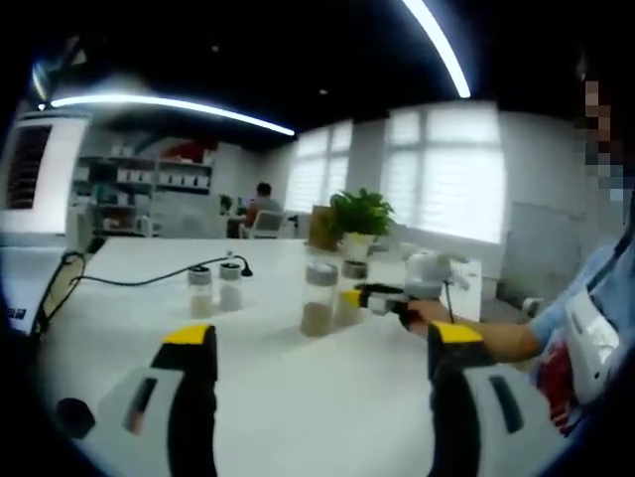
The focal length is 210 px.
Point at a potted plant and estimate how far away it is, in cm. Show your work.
Location: (360, 218)
Edge pixels: (329, 224), (389, 224)
Size in pixels = 389 - 329 = 60 px
True size ~ 32.6 cm
Distance = focal length * true size / size in pixels = 210 * 32.6 / 60 = 114.1 cm
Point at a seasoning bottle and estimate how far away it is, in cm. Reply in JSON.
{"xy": [320, 275], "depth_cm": 32.3}
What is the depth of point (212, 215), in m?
1.351
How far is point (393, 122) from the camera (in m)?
2.650
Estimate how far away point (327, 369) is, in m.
0.251
